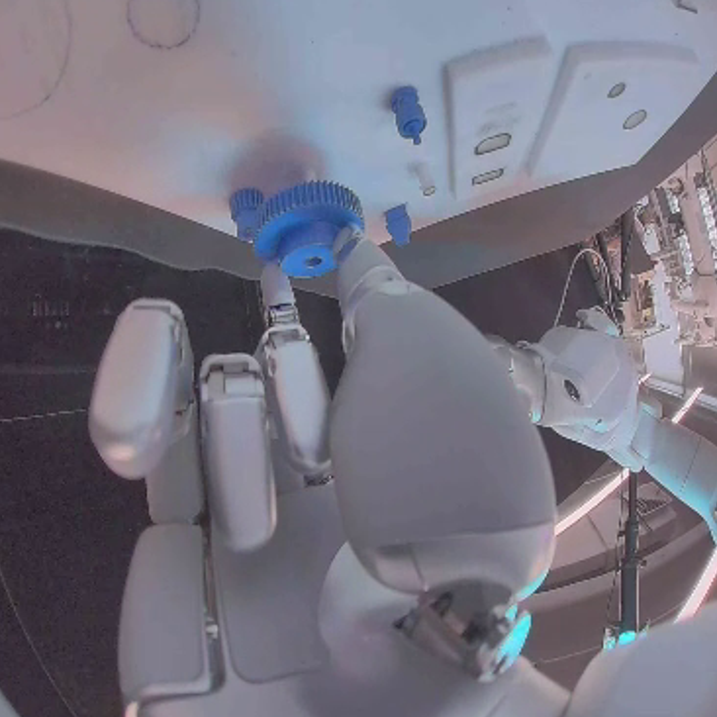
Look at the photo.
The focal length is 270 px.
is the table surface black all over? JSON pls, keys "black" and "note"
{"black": false, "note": "the table surface is a pale, whitish colour, not black"}
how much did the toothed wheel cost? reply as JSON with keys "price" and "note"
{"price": null, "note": "can't tell the cost from a photo"}
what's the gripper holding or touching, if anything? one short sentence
It's holding a large blue gear between its fingertips.
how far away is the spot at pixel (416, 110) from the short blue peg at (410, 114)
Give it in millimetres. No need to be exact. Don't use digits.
Three millimetres.
